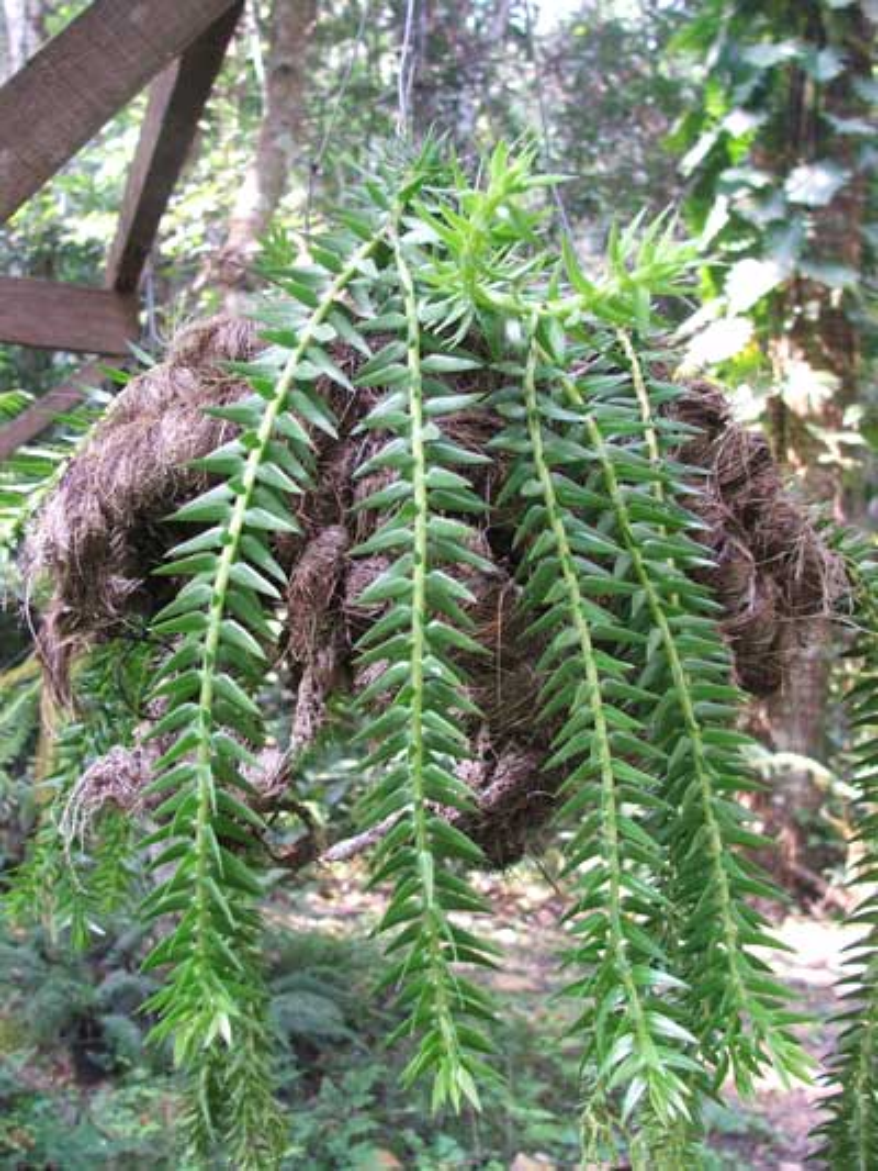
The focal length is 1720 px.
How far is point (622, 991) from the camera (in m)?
0.809
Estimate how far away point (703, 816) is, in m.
0.878
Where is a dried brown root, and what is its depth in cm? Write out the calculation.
Position in the image: (332, 583)
Endpoints: (42, 517), (826, 609)
Span in pixels = √((826 - 42)² + (609 - 517)²) = 789 px
Real span ≈ 48.0 cm
Depth = focal length · real span / span in pixels = 1720 · 48.0 / 789 = 104.6 cm
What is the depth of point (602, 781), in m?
0.838
